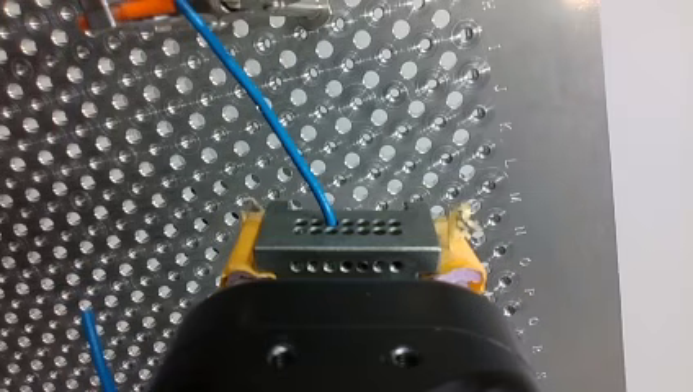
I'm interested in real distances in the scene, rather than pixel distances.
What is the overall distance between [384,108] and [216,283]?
6.12 inches

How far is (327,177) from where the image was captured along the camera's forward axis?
280 mm

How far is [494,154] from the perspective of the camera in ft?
0.868

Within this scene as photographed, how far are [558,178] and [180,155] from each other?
212 millimetres

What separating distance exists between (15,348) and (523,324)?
353 mm

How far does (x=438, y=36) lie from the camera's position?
247 millimetres

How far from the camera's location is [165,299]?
323 mm

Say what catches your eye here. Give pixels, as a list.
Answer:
- connector (344, 255)

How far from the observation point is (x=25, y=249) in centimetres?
32.2

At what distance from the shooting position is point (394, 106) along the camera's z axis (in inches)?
10.29

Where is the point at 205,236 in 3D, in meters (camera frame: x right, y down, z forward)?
(-0.086, 0.021, 0.303)

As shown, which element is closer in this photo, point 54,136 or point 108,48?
point 108,48

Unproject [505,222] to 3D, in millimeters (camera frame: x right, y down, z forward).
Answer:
(91, 12, 277)

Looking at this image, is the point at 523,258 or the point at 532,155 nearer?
the point at 532,155

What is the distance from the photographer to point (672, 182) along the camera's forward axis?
0.870 feet

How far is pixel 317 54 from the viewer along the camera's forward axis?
0.256 m

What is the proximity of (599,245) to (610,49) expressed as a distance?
10.6 cm

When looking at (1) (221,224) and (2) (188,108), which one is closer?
(2) (188,108)
